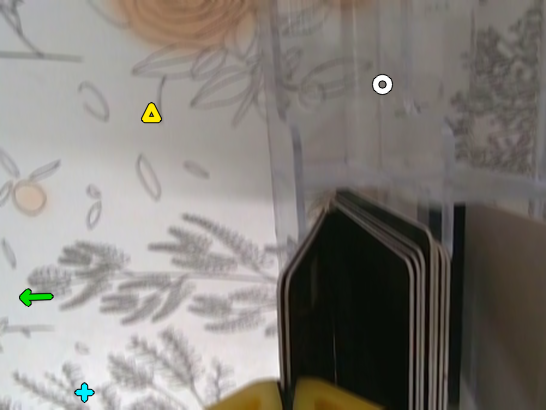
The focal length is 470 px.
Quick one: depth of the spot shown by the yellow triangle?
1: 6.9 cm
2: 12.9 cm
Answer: 2
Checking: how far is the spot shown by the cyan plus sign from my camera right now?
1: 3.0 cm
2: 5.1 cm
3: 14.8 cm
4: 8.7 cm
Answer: 3
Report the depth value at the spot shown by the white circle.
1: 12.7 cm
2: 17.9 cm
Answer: 1
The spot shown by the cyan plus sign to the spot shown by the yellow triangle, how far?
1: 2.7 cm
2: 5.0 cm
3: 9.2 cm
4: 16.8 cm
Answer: 3
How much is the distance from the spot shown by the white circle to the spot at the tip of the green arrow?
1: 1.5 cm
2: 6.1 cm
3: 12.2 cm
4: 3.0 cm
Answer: 3
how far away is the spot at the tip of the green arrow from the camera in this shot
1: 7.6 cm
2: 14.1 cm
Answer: 2
